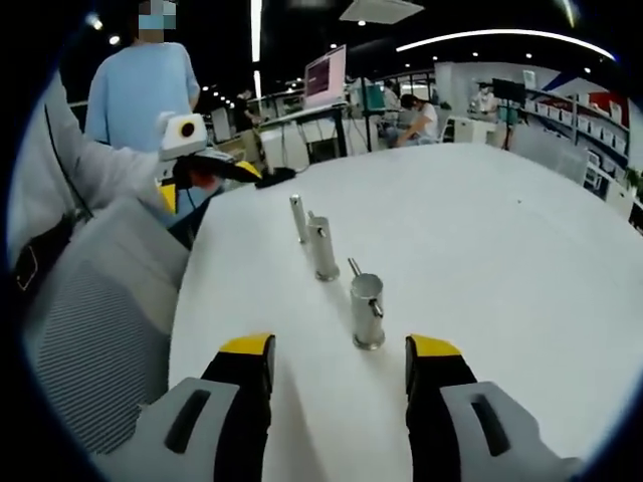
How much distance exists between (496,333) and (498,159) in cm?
73.9

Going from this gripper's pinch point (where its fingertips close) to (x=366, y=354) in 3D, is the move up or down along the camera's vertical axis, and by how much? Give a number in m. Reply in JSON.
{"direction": "down", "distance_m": 0.023}

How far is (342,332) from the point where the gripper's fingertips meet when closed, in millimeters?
42

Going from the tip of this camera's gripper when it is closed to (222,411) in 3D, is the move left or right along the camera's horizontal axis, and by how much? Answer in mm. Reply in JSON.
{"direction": "left", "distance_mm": 39}

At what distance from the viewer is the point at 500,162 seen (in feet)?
1.694

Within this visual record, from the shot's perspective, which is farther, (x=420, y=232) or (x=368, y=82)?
(x=368, y=82)

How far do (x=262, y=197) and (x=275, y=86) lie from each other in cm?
513.0

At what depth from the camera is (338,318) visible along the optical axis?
178 millimetres

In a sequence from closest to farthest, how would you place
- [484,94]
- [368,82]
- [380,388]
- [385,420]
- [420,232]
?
[385,420]
[380,388]
[420,232]
[368,82]
[484,94]

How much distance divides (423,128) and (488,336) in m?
2.224

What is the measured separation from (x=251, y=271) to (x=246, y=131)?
12.190 ft

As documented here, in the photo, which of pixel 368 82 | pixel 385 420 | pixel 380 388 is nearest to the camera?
pixel 385 420

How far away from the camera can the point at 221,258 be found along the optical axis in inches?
11.01

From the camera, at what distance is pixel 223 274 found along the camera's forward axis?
9.80 inches

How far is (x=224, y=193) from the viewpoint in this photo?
21.30 inches

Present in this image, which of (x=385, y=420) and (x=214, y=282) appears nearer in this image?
(x=385, y=420)

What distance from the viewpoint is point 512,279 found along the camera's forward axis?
6.61 inches

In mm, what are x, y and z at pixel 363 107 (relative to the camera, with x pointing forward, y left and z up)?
(1561, -268, 1189)

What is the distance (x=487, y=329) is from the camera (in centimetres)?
13.6

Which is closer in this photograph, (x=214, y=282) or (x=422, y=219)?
(x=214, y=282)

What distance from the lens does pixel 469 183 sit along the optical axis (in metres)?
0.378

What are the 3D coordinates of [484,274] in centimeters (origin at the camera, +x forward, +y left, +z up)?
(18.5, -16.4, -3.2)

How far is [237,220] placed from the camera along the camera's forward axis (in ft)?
1.230

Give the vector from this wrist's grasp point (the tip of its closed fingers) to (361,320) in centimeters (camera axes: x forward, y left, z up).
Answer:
(0.4, -1.4, 1.3)

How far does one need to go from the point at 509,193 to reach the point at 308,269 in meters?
0.440

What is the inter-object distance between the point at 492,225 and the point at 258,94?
5.341m

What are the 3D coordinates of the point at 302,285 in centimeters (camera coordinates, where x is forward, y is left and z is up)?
(21.7, 3.1, -4.3)
